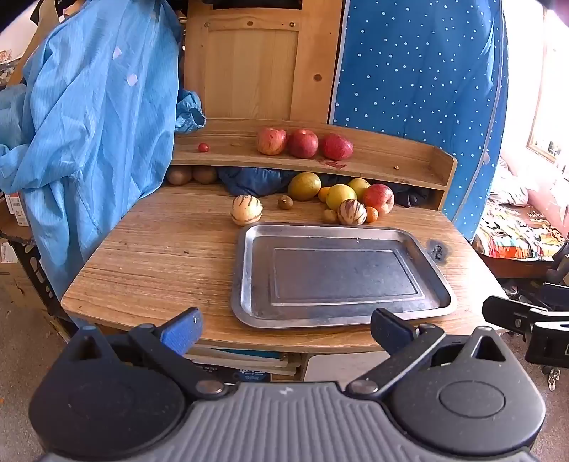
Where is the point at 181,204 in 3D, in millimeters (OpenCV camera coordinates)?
(-205, -82, 483)

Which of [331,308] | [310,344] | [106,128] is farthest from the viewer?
[106,128]

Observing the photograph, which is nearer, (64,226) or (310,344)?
(310,344)

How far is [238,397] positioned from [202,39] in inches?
26.25

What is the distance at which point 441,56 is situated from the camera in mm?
419

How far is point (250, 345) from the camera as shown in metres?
0.268

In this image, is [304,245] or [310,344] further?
[304,245]

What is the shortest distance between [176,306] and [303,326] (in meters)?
0.152

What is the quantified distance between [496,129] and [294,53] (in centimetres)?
54.5

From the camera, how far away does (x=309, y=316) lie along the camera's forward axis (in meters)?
0.303

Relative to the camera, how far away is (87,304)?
264mm

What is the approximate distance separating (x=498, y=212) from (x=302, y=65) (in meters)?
1.839

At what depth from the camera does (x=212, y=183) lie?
0.562 m

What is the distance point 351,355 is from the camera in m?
0.288

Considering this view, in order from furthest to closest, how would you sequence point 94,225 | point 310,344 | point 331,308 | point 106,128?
point 94,225
point 106,128
point 331,308
point 310,344

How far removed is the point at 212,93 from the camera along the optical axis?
530 millimetres

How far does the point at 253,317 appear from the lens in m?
0.279

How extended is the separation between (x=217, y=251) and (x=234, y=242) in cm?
3.2

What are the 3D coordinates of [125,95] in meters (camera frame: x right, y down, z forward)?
(-0.284, -0.268, 0.343)

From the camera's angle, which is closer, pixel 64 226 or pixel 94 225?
pixel 64 226

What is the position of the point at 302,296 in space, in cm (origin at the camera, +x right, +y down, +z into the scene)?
(2.1, 6.3, 32.9)

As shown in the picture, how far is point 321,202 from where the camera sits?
1.761 feet

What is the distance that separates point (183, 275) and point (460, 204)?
2.377ft
